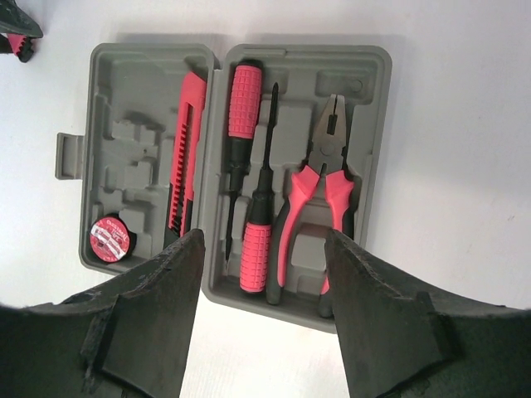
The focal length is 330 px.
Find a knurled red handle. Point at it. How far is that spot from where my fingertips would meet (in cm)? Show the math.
Where the fingertips would meet: pixel (264, 235), depth ≈ 14.9 cm
Knurled red handle: pixel (255, 250), depth ≈ 24.6 cm
Ahead = object depth - fingertip depth = 24.6 - 14.9 = 9.7 cm
Right of the fingertips ≈ -0.8 cm
Down from the fingertips ≈ 2.3 cm
Distance = sqrt(ahead^2 + right^2 + down^2) = sqrt(9.7^2 + (-0.8)^2 + 2.3^2) = 10.0 cm
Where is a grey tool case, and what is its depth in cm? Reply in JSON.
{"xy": [120, 159], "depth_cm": 29.7}
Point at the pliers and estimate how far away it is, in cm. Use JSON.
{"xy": [325, 161], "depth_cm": 22.9}
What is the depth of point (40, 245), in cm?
34.8
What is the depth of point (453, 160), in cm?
22.4
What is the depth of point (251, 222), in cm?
24.8
